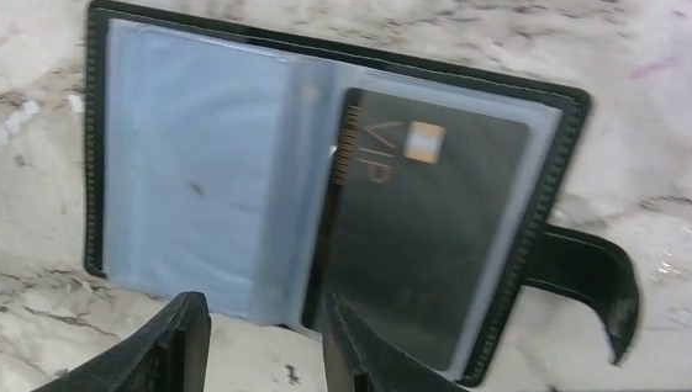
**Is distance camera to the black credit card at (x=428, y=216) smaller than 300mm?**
yes

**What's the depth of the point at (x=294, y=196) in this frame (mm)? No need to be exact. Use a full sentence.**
The range from the camera to the point at (x=294, y=196) is 173mm.

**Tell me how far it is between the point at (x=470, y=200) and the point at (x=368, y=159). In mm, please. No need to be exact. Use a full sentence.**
A string stretched from the point at (x=470, y=200) to the point at (x=368, y=159) would measure 32mm.

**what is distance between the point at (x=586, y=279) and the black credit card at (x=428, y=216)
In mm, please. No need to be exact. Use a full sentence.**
The straight-line distance between the point at (x=586, y=279) and the black credit card at (x=428, y=216) is 53mm.

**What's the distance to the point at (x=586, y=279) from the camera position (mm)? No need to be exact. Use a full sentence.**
The point at (x=586, y=279) lies at roughly 173mm from the camera.

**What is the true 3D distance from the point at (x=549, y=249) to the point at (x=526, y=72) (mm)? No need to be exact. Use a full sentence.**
Going straight from the point at (x=549, y=249) to the point at (x=526, y=72) covers 54mm.

